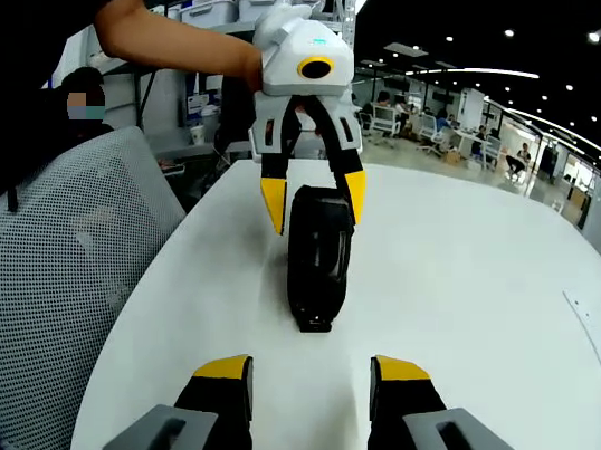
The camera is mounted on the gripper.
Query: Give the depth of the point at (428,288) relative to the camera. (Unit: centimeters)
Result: roughly 21 centimeters
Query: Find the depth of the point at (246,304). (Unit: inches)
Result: roughly 7 inches
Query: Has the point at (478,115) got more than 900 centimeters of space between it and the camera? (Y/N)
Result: N
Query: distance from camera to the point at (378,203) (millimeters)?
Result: roughly 375 millimeters
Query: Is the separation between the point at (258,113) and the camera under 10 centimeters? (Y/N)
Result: N
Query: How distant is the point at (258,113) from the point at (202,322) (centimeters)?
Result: roughly 19 centimeters
